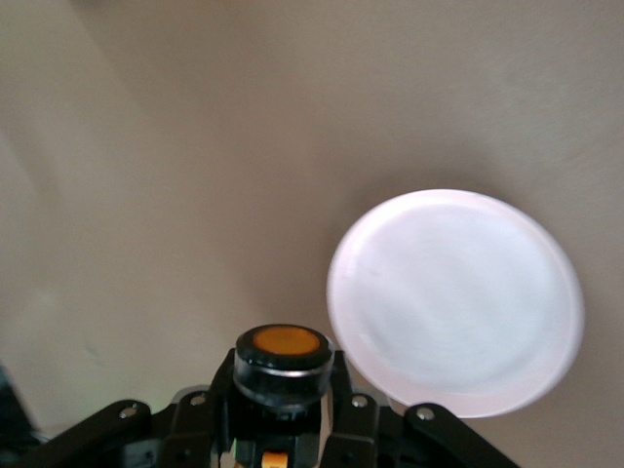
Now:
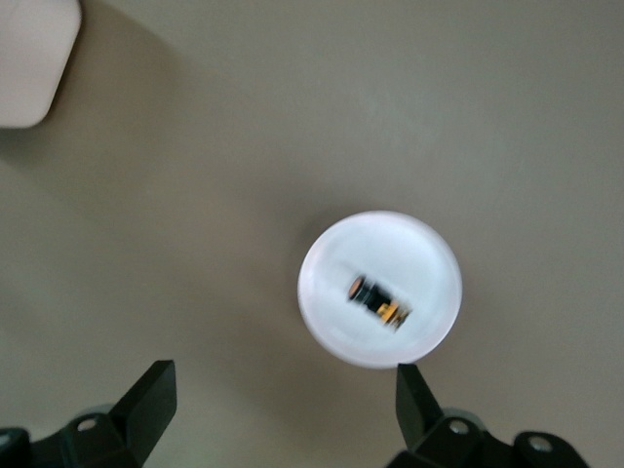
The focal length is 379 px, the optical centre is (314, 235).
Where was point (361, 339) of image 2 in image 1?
[391, 357]
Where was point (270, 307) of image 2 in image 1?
[294, 270]
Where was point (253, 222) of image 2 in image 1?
[308, 155]
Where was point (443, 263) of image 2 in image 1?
[554, 308]
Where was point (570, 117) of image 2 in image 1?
out of view
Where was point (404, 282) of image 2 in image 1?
[481, 309]
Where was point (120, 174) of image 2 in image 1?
[174, 44]
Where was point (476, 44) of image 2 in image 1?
out of view
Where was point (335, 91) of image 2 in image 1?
out of view
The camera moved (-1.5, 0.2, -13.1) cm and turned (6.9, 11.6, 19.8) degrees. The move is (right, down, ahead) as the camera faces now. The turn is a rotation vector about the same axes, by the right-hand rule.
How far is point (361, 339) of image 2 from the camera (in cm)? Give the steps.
Match in image 1: (391, 357)
Lens distortion: small
Without the rotation = (391, 357) rotated by (-6.9, -11.6, -19.8) degrees = (361, 383)
Disparity in y = 383 − 339 = 44 px
Pixels from centre = 383 − 235 = 148 px
Depth = (focal length × move down − pixels from centre × move ahead) / disparity = (379 × 0.2 − 148 × (-13.1)) / 44 = (75.8 − (-1938.8)) / 44 = 2014.6 / 44 = 45.8 cm
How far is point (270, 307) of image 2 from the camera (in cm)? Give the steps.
Match in image 1: (294, 270)
Lens distortion: small
Without the rotation = (294, 270) rotated by (-6.9, -11.6, -19.8) degrees = (237, 336)
Disparity in x = 237 − 270 = -33 px
Pixels from centre = 237 − 314 = -77 px
Depth = (focal length × move right − pixels from centre × move ahead) / disparity = (379 × (-1.5) − (-77) × (-13.1)) / (-33) = (-568.5 − 1008.7) / (-33) = -1577.2 / (-33) = 47.8 cm
